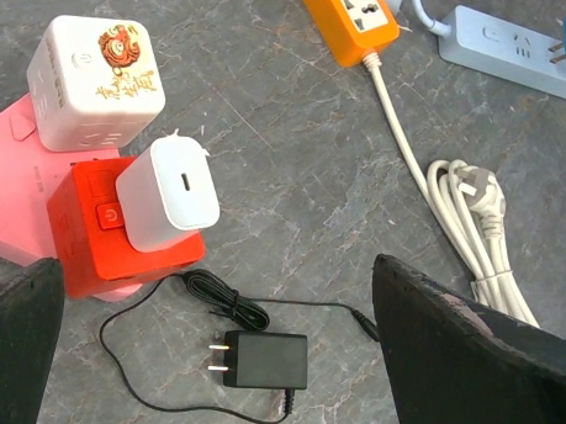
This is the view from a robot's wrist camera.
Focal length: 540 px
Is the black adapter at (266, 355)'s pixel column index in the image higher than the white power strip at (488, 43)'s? no
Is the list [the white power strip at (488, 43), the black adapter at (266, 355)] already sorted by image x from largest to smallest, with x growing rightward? yes
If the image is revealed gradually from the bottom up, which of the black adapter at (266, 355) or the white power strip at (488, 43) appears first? the black adapter
